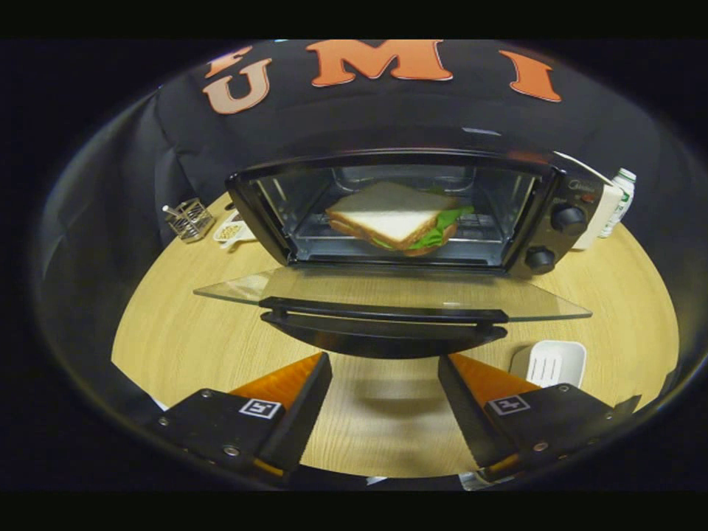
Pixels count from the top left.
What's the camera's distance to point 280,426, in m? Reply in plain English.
The depth of point 280,426 is 0.07 m.
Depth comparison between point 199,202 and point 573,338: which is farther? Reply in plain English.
Between point 199,202 and point 573,338, the one lying at greater depth is point 199,202.
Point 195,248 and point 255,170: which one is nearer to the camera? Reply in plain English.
For point 195,248 versus point 255,170, closer to the camera is point 255,170.
